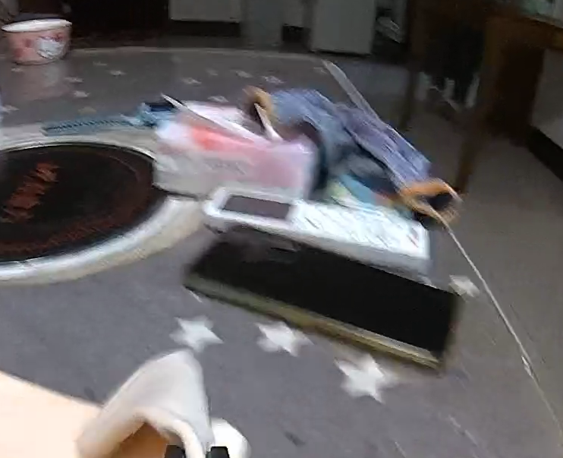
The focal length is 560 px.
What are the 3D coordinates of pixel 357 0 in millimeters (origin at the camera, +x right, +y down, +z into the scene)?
(646, -1821, 4206)

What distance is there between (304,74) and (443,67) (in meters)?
2.69

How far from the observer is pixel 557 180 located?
2.60 m

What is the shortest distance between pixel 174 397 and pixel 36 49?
2.744 ft

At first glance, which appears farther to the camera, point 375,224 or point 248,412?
point 375,224

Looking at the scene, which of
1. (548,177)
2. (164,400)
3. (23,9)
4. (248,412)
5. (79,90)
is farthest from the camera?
(23,9)

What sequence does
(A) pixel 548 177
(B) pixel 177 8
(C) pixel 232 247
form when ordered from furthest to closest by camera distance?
1. (B) pixel 177 8
2. (A) pixel 548 177
3. (C) pixel 232 247

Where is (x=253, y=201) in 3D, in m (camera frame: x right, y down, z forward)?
(-0.020, -0.020, 0.408)

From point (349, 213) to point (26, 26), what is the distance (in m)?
0.71

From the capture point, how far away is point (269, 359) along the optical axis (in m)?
0.28

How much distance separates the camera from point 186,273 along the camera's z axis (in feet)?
1.08

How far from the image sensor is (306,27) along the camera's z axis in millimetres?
4457

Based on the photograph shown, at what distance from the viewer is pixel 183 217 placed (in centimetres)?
40.8

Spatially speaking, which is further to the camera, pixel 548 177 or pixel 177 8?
pixel 177 8

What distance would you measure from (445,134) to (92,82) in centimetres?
248.0

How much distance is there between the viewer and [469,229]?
1.98 meters

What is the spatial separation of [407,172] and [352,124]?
0.07m

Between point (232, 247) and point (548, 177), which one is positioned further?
point (548, 177)

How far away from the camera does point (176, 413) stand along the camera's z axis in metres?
0.14

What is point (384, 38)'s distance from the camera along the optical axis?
4479 mm

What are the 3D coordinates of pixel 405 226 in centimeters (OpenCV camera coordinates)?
(8.9, -0.3, 39.8)

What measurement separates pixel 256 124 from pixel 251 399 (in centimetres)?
24.1

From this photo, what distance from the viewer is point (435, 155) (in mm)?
2607
